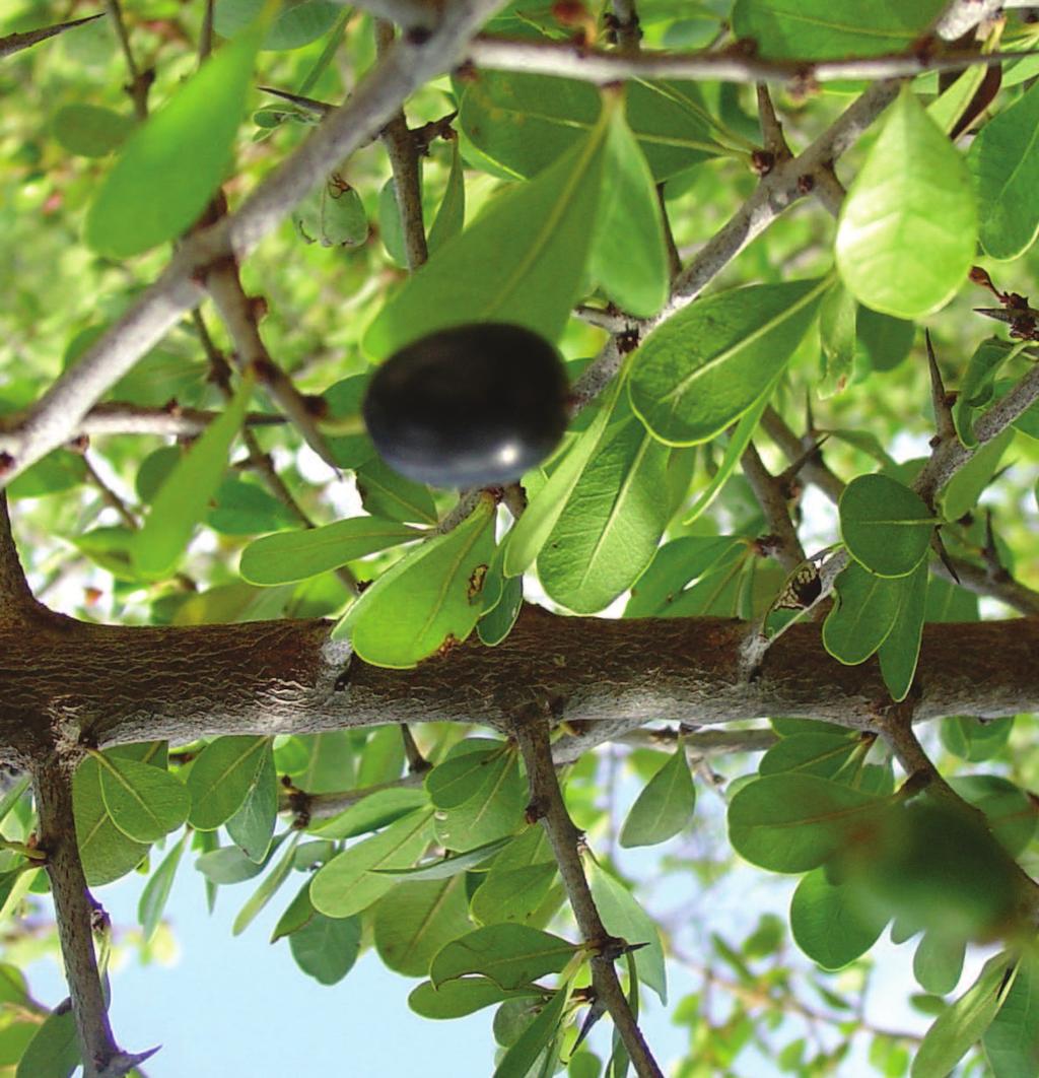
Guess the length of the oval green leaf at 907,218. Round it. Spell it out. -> two centimetres
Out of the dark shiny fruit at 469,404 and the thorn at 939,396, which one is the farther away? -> the thorn
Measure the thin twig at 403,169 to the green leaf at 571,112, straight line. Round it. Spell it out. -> five centimetres
